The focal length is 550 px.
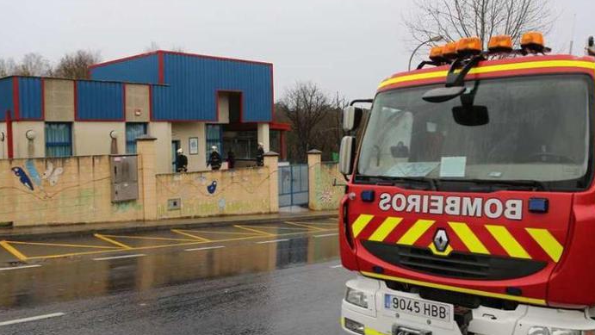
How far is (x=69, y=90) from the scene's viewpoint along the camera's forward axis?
23.1 metres

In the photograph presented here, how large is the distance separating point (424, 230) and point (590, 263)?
1113 mm

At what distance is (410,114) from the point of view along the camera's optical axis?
4544mm

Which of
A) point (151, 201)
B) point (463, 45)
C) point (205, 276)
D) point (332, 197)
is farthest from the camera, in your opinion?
point (332, 197)

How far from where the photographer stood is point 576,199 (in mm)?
3476

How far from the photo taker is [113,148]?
23.7 meters

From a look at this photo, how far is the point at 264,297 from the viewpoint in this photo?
7.57 m

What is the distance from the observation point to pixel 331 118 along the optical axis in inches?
2443

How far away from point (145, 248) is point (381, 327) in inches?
361

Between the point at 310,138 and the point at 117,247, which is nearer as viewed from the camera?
the point at 117,247

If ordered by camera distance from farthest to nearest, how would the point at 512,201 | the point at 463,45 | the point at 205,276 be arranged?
the point at 205,276 → the point at 463,45 → the point at 512,201

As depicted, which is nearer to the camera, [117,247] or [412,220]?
[412,220]

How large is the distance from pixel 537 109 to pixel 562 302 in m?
1.35

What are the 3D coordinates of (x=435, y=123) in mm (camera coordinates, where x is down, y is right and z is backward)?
(-351, 1101, -4356)

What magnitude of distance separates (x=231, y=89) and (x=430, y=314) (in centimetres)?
2690

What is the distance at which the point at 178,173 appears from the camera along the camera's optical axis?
725 inches

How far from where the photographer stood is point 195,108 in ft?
91.9

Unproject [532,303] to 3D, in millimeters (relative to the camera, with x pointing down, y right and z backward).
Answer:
(898, 1551, -3583)

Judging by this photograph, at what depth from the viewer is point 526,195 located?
3.61 m

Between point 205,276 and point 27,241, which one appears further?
point 27,241

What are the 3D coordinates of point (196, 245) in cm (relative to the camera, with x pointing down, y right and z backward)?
(183, -235, -1293)

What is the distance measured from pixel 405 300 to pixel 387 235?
1.72 ft

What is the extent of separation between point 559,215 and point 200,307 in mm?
4791
